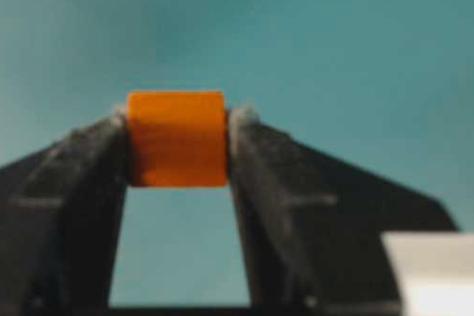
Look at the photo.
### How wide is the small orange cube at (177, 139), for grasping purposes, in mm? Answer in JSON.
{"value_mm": 22}

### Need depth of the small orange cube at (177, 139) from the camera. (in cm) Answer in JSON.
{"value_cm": 13.8}

